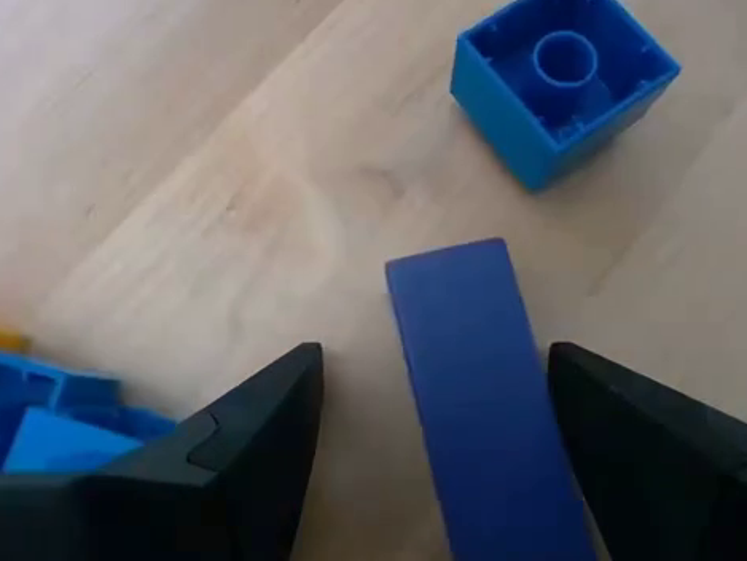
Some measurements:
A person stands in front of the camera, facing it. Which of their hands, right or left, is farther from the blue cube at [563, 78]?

right

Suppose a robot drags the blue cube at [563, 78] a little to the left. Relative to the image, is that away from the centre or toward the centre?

toward the centre

